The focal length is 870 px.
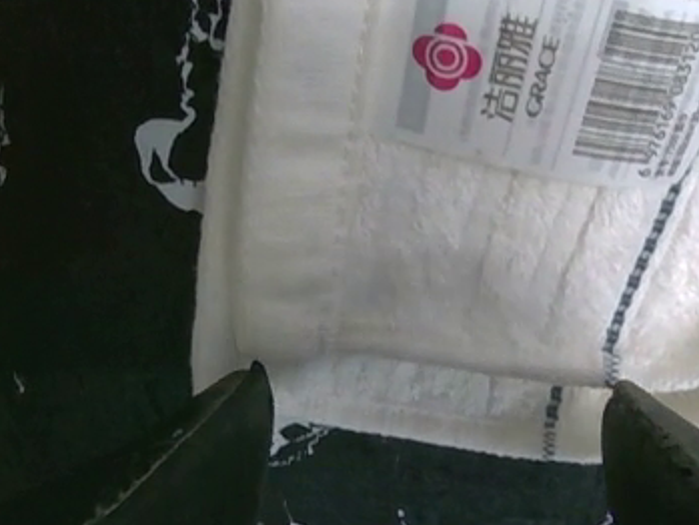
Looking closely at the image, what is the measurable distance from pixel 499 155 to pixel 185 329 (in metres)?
0.064

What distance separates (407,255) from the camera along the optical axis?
5.58 inches

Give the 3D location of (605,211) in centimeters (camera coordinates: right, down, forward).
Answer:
(4.1, -0.8, 13.6)

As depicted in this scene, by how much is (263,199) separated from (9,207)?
0.041 meters

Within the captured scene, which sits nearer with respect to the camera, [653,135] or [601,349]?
[653,135]

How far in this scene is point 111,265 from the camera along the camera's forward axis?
15.1 centimetres

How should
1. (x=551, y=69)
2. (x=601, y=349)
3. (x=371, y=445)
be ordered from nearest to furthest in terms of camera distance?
(x=551, y=69) → (x=601, y=349) → (x=371, y=445)

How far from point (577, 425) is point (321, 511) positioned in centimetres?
5.8

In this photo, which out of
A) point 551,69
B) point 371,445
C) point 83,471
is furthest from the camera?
point 371,445

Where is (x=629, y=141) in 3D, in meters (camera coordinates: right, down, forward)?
(0.043, -0.019, 0.129)

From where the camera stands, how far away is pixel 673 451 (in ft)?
0.327

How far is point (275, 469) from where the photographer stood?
175 millimetres

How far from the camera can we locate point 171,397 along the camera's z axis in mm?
165

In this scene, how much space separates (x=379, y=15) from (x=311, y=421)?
0.076 meters

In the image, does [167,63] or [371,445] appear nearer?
[167,63]

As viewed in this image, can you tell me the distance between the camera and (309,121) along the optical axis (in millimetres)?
131

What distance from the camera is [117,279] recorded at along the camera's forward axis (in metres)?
0.152

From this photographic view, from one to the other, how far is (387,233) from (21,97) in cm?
5.9

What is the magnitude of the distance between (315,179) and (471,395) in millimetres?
51

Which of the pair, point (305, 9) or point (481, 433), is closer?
point (305, 9)

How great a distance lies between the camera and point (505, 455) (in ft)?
0.575

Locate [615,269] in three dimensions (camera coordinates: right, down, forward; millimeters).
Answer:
(45, 1, 142)

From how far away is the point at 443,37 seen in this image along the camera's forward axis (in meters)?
0.122
